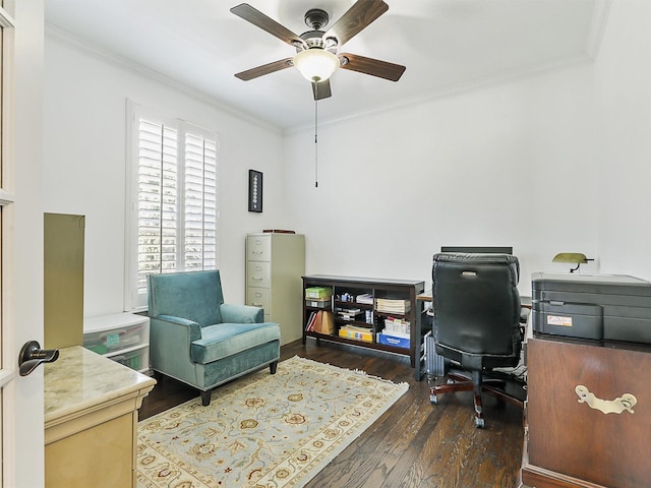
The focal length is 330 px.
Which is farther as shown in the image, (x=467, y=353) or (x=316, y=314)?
(x=316, y=314)

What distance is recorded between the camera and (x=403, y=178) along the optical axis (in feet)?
12.3

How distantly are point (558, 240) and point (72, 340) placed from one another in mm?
3541

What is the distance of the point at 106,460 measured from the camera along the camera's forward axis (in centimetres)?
96

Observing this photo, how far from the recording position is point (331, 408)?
2438 millimetres

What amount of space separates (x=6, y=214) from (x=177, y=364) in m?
2.20

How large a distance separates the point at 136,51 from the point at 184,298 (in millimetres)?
2138

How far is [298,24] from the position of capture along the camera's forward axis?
8.08ft

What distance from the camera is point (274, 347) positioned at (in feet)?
9.95

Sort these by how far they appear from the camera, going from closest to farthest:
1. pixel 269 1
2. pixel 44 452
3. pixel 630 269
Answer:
1. pixel 44 452
2. pixel 630 269
3. pixel 269 1

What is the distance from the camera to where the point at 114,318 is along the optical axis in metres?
2.68

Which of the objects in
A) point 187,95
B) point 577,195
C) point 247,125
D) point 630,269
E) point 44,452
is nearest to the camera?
point 44,452

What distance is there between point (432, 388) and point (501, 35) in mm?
2768

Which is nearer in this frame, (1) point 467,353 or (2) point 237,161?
(1) point 467,353

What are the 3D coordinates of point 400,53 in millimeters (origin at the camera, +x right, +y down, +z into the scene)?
(628, -1602, 2799)

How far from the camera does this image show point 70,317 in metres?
1.42

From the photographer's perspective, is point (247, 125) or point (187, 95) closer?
point (187, 95)

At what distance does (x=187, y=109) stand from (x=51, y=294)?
105 inches

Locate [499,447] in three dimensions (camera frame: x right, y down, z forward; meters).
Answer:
(1.03, 1.20, 1.96)

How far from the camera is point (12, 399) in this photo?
2.26 feet

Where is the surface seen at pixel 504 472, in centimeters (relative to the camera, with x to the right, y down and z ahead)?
(93, 119, 174)

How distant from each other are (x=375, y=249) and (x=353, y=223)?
0.44 metres

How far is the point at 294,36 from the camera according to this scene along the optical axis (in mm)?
2131
